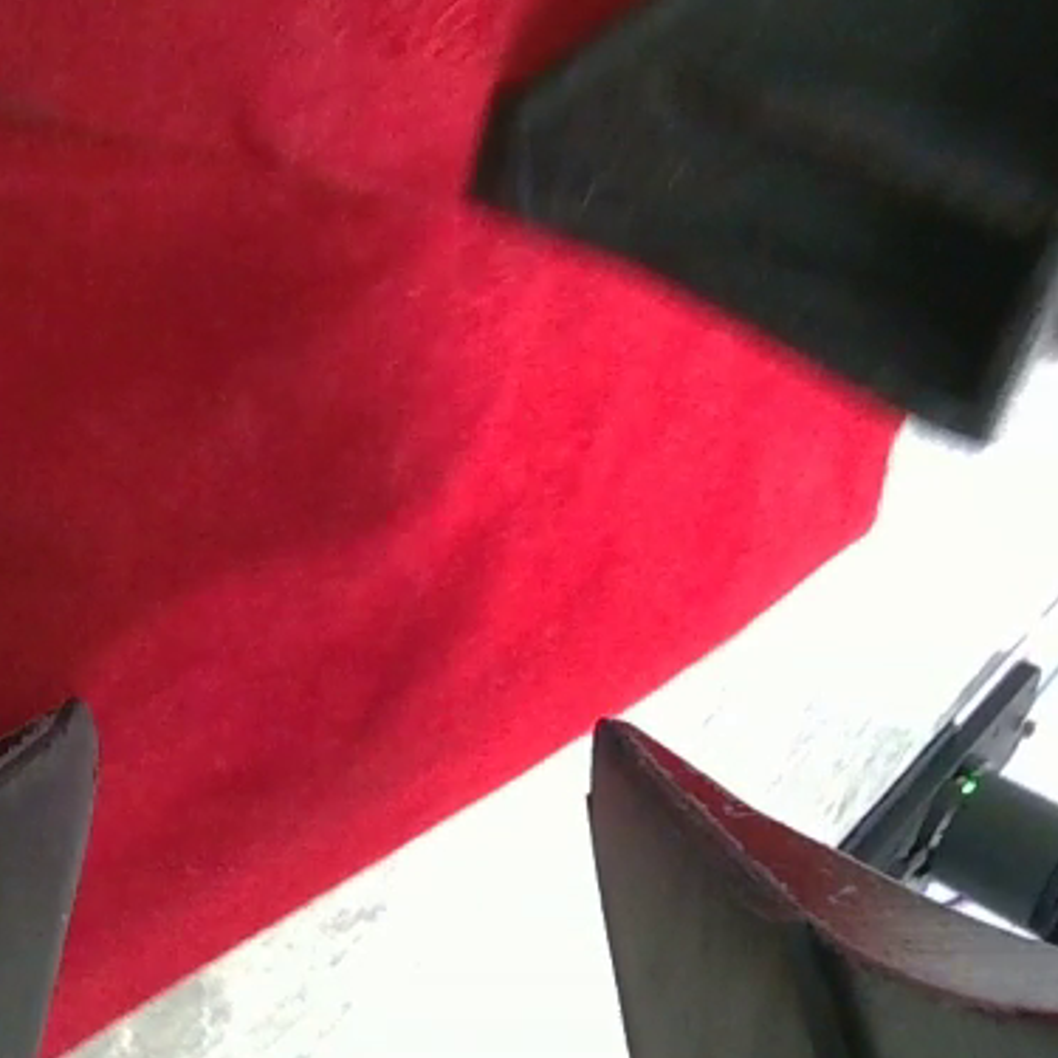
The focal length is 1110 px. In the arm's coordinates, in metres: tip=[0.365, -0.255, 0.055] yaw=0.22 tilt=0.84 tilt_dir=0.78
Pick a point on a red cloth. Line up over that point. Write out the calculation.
Red cloth: pixel (57, 331)
Where the gripper would land: (218, 661)
Error right in the picture: about -0.021 m
Error up in the picture: about 0.054 m
Picture right, in the arm's axes = (cos(yaw), sin(yaw)) = (cos(0.22), sin(0.22)) = (0.976, 0.218)
Picture up, in the arm's axes = (-sin(yaw), cos(yaw)) = (-0.218, 0.976)
Move = error right * picture right + error up * picture up = -0.021 * (0.976, 0.218) + 0.054 * (-0.218, 0.976) = (-0.032, 0.048) m
Target = tip + move = (0.365, -0.255) + (-0.032, 0.048) = (0.333, -0.207) m
Distance to move = sqrt((-0.032)^2 + 0.048^2) = 0.058 m
Lined up already (within 0.02 m)? 0.058 >= 0.02, so no
